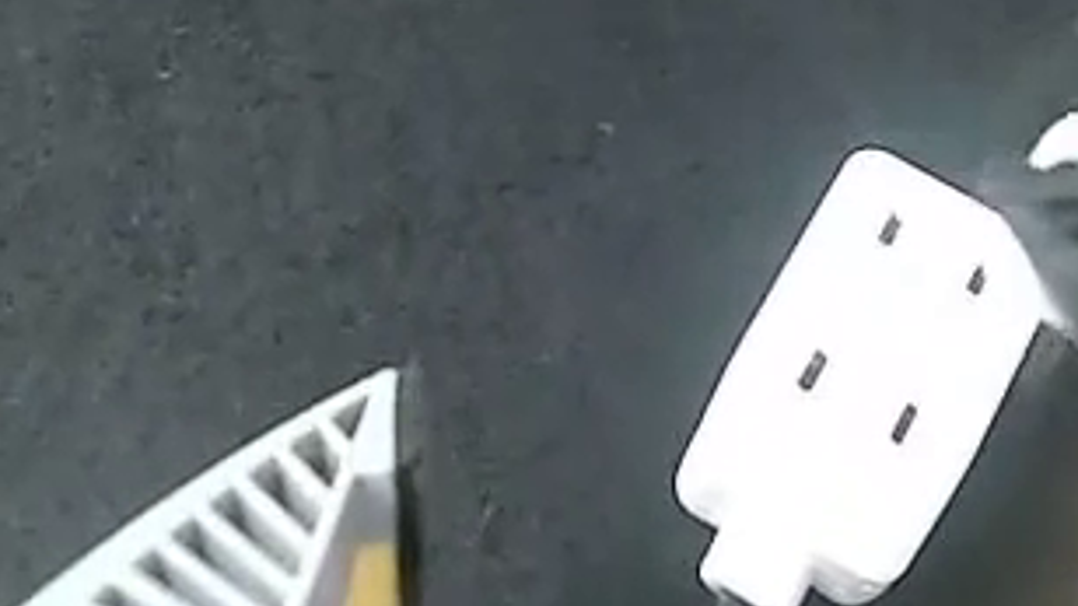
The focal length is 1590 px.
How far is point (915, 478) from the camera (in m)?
0.184
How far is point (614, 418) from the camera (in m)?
0.212
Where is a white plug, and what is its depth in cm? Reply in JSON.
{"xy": [866, 380], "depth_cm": 18.9}
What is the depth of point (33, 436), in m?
0.214
